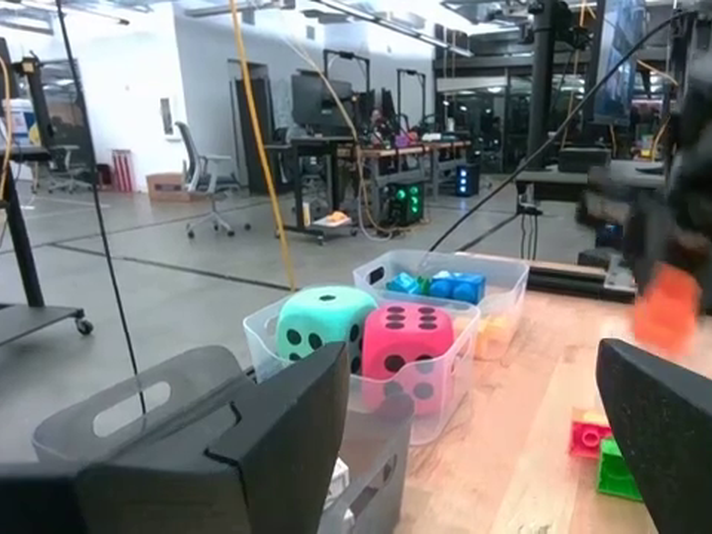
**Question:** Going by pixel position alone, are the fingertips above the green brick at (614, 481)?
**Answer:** yes

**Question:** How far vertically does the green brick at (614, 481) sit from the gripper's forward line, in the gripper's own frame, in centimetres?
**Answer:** down by 20.9 cm

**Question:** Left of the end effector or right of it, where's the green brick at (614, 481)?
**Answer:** right

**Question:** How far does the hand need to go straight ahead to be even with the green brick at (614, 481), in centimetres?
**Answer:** ~18.1 cm

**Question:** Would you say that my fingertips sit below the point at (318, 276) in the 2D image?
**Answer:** yes

